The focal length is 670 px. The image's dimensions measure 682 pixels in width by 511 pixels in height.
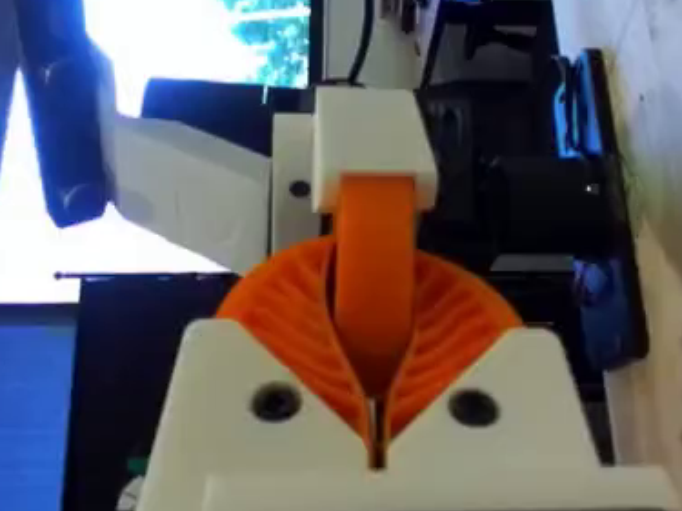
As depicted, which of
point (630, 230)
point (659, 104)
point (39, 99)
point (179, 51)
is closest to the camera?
point (39, 99)

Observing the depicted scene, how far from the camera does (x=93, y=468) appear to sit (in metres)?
1.892

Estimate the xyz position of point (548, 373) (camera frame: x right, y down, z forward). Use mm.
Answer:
(37, 21, 121)

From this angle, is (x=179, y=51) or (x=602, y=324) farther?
(x=179, y=51)

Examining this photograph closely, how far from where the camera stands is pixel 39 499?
2712 millimetres

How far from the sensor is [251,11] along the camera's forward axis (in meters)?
3.351

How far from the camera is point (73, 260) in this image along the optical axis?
2.932 meters

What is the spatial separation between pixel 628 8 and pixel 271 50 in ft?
10.114

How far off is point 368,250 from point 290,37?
335.9cm

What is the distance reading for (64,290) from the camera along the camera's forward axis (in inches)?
114.67

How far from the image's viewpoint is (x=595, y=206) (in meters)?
0.404

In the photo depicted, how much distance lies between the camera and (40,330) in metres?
2.847

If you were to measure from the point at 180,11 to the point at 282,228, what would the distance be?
3482mm

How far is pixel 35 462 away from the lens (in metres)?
2.738

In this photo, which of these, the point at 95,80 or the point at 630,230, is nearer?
the point at 95,80

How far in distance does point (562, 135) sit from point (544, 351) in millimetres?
380

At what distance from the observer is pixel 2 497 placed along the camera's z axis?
2713 millimetres

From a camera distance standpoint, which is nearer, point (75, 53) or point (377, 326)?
point (377, 326)

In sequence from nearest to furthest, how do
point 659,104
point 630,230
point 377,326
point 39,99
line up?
point 377,326 < point 39,99 < point 659,104 < point 630,230

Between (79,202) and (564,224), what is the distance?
10.93 inches

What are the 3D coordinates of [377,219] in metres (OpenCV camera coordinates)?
(0.008, -0.008, 0.137)

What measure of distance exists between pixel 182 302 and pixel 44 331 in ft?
3.823

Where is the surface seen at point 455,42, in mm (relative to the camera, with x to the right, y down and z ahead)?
(368, -686, 2099)
